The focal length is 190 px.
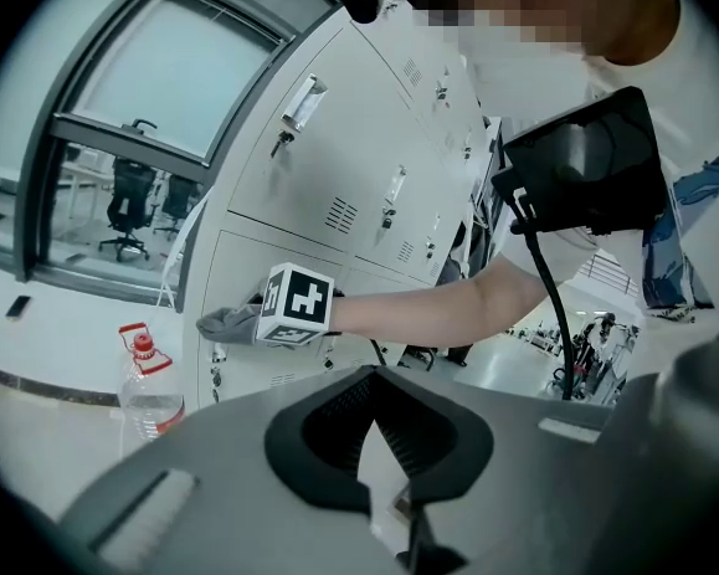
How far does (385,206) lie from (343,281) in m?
0.21

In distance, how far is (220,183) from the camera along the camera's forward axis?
0.21 metres

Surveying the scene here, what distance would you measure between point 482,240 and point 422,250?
3.637ft

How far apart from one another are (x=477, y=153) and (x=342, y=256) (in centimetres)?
85.7

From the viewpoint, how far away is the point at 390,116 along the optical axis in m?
0.33

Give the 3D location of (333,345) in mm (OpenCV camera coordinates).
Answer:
(-75, 166, 522)

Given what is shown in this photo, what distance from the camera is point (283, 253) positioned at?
324mm

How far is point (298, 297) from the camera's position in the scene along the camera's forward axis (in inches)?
7.82

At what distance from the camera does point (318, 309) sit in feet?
0.70

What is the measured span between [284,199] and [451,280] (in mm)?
1161

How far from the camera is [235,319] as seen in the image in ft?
0.88

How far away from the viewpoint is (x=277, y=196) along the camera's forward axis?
0.903ft

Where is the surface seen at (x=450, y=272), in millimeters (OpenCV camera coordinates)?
(612, -99, 1178)

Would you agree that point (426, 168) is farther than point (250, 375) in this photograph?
Yes

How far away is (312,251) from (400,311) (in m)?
0.21

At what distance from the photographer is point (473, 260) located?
4.513 feet

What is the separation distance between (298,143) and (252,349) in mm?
394

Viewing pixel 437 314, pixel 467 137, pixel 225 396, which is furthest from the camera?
pixel 467 137

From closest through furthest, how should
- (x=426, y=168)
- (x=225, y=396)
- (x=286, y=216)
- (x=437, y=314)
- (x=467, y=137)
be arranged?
(x=437, y=314) < (x=286, y=216) < (x=225, y=396) < (x=426, y=168) < (x=467, y=137)

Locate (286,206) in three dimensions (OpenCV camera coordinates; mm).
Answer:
(-125, -134, 291)

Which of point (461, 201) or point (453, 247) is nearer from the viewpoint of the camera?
point (461, 201)

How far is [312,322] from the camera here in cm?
20.4
